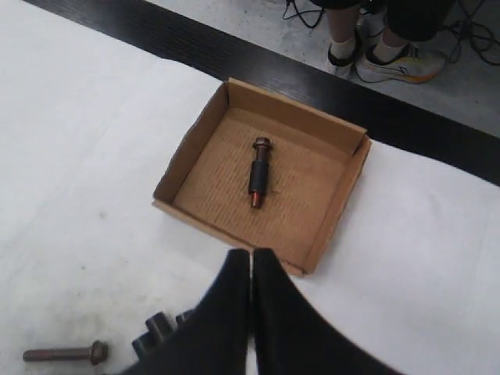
**Question:** Before the grasp: does the cardboard box fit within a 7 cm grip aperture?
**Answer:** no

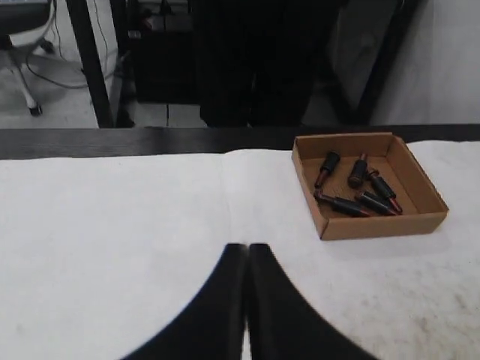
**Question:** Before the grasp: does the box fit within a 9 cm grip aperture?
**Answer:** no

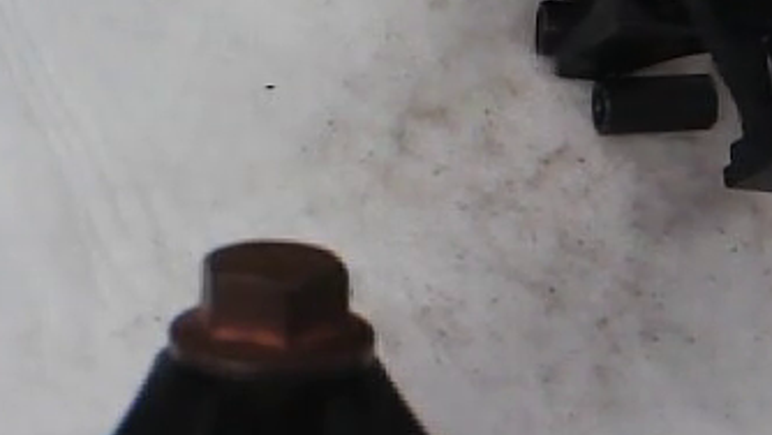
**Question:** Before the grasp: does the sleeve fit within a 4 cm grip aperture?
**Answer:** yes

